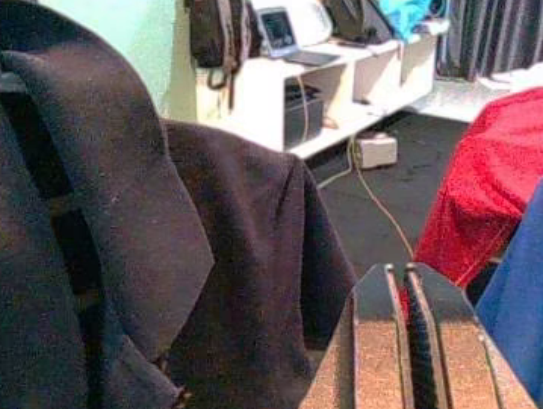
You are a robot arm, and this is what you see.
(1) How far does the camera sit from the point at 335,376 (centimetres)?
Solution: Depth: 7.7 cm.
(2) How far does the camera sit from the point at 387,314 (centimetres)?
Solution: Depth: 8.4 cm.
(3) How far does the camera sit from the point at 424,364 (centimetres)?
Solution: Depth: 7.8 cm.
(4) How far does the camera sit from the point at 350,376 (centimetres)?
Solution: Depth: 7.6 cm.
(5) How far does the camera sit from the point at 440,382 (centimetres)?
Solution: Depth: 7.4 cm.
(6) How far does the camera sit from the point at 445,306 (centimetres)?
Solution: Depth: 8.4 cm.
